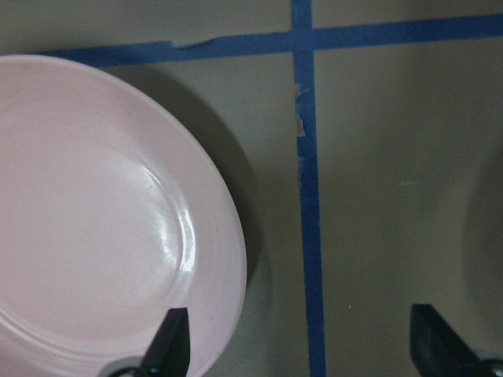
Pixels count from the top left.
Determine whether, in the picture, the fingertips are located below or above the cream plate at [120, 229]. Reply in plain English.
The fingertips appear below the cream plate at [120, 229] in the picture.

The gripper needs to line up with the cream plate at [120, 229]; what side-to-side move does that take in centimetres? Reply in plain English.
For the cream plate: 9.6 centimeters left.

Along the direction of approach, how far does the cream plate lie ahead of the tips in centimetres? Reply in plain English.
The cream plate is 5.8 centimeters ahead.

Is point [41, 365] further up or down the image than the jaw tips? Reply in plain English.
Point [41, 365] is further down in the image.

